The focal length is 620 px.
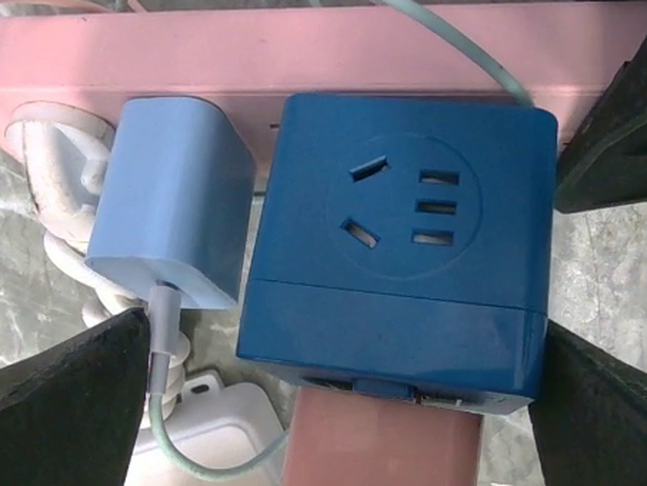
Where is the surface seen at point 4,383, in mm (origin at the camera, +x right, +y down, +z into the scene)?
(-49, 22, 99)

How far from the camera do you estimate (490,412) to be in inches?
4.91

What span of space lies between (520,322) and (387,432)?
3.7 cm

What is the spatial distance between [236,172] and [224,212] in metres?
0.012

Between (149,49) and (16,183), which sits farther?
(16,183)

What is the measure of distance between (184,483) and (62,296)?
84mm

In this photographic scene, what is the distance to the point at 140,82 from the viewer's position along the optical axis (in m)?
0.148

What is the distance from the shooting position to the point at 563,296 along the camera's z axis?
0.222 metres

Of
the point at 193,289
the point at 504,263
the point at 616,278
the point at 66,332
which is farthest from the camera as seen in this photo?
the point at 66,332

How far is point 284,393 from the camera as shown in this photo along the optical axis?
243mm

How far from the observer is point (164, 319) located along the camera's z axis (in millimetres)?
146

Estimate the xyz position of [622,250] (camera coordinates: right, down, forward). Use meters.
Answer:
(0.108, 0.003, 0.215)

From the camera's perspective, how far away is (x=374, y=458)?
0.126m

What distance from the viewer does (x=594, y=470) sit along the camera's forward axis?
10.0cm

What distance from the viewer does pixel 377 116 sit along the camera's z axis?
5.07 inches

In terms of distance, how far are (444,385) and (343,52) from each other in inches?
3.09

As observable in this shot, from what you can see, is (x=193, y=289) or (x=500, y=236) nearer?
(x=500, y=236)

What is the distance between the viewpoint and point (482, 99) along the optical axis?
136 mm

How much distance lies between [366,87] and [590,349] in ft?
0.239

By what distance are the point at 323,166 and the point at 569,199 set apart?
0.236ft

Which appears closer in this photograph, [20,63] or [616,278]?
[20,63]

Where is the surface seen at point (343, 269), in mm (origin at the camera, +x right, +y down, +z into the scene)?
(4, 5, 121)

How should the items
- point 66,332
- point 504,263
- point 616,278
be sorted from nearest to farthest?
point 504,263
point 616,278
point 66,332
